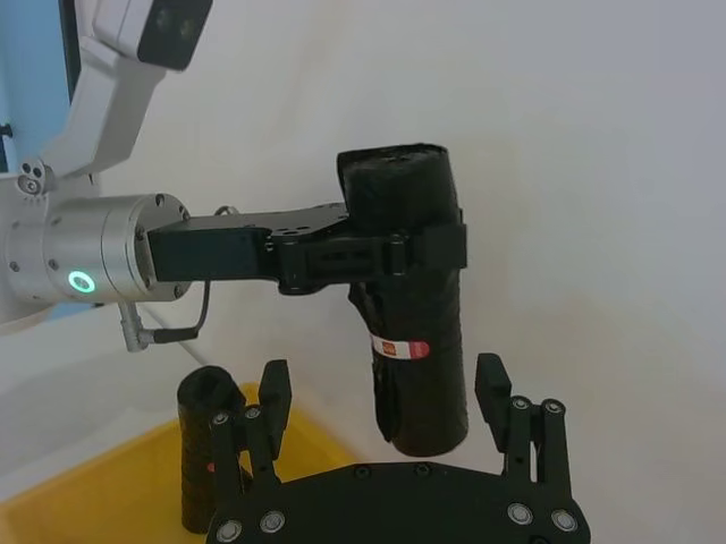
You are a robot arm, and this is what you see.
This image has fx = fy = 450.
What is the distance between the camera and the roll @ column 418, row 328? I need it in centimeters. Just the number. -> 20.2
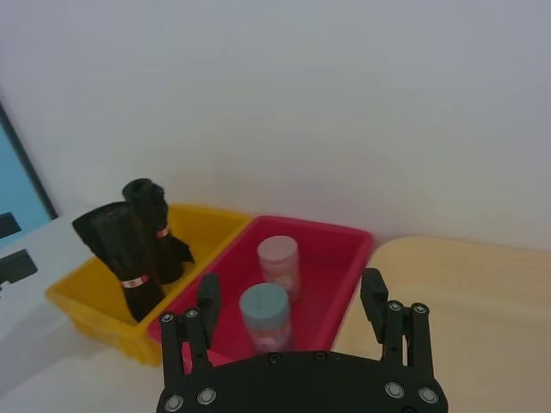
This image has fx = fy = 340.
What is the distance between the camera and the garbage bag @ column 129, row 259? I need it in centimeters. Just the number. -> 39.7
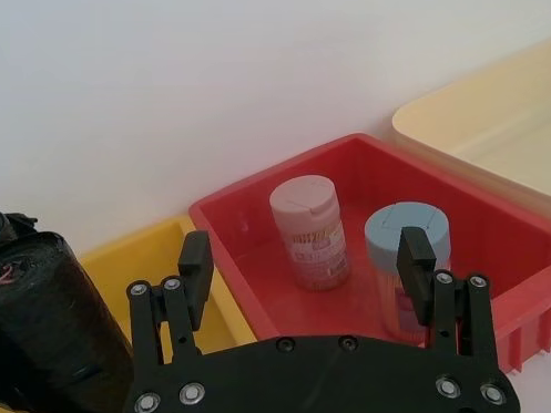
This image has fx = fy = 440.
What is the distance between the camera and the point at column 509, row 167? I need it in centimeters. Just the number. -> 47.6
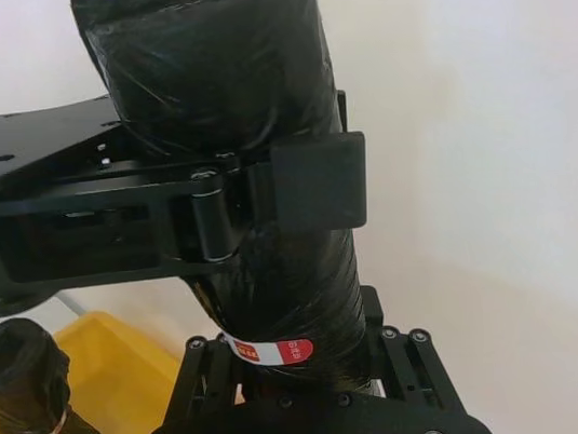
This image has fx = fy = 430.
What is the distance between the camera and the roll @ column 227, row 70? I need it in centimeters. Just the number. -> 7.7
